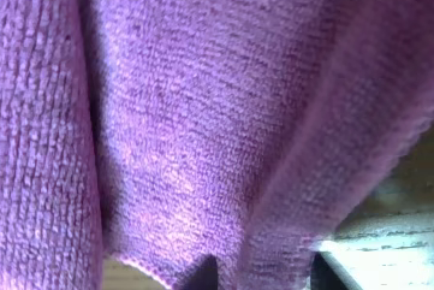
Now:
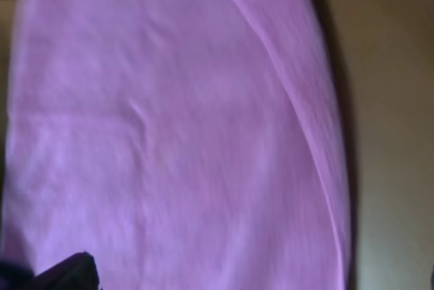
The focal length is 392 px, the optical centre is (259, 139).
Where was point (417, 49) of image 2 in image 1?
out of view
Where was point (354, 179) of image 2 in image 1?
out of view
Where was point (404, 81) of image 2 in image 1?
out of view
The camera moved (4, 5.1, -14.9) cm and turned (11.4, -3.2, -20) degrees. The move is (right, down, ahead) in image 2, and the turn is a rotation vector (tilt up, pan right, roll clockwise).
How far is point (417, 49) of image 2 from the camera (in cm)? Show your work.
In image 1: out of view, so can't triangulate
Depth ≈ 19.0 cm
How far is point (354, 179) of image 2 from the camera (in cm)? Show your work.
In image 1: out of view, so can't triangulate
Depth ≈ 20.7 cm
